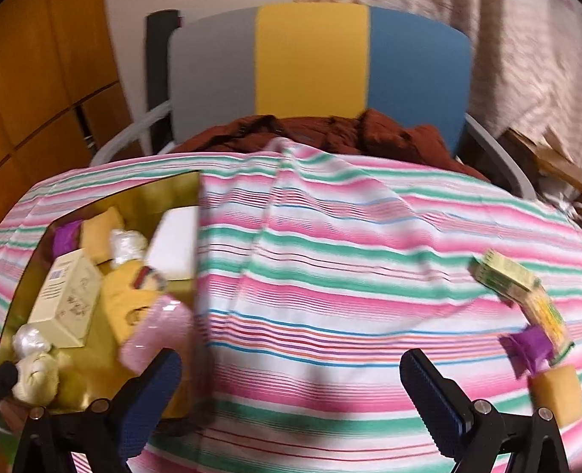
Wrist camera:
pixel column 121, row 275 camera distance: 174 mm
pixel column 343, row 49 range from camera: 635 mm
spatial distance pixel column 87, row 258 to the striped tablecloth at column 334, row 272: 250 mm
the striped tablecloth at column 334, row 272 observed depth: 233 mm
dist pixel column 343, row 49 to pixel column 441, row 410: 859 mm
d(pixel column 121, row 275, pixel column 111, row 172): 372 mm
